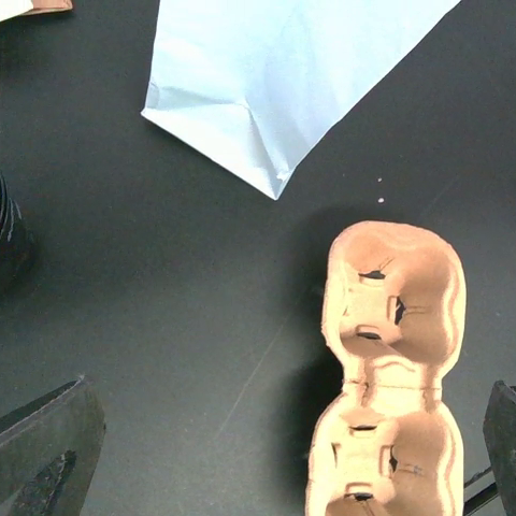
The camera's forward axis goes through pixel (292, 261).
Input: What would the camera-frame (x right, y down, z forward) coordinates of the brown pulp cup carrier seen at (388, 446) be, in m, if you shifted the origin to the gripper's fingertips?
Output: (0.067, 0.098, 0.201)
